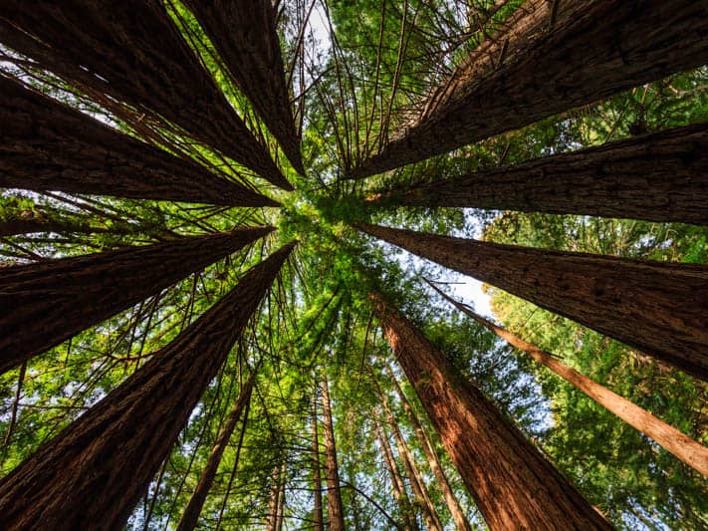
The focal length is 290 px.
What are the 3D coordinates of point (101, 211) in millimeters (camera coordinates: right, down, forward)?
(-1971, -422, 2339)

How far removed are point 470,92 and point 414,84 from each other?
1669mm

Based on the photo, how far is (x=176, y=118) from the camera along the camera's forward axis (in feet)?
8.31

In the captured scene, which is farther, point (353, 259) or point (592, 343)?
point (592, 343)

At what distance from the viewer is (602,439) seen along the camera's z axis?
17.8 ft

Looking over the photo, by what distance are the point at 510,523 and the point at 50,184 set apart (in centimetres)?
373

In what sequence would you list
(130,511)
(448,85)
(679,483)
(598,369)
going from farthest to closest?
1. (598,369)
2. (679,483)
3. (448,85)
4. (130,511)

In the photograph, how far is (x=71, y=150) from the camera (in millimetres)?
1768

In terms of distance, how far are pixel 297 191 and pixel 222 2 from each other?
5.56 meters

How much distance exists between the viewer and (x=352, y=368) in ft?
19.1

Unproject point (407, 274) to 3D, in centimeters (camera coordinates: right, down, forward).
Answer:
(102, 17, 524)

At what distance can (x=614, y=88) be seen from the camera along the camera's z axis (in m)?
2.11

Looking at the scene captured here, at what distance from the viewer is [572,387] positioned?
648 cm

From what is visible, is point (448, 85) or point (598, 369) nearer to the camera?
point (448, 85)

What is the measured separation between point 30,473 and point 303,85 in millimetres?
3806

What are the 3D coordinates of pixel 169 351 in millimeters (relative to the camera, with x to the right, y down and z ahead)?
(-1461, 684, 2358)

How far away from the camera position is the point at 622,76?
6.38 feet

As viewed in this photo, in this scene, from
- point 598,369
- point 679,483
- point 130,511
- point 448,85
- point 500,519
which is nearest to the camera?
point 130,511

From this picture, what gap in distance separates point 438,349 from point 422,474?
7229mm

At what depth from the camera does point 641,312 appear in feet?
5.51

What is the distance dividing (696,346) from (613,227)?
6.60m

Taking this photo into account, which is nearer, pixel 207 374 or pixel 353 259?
pixel 207 374

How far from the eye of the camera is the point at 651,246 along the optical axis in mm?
5925
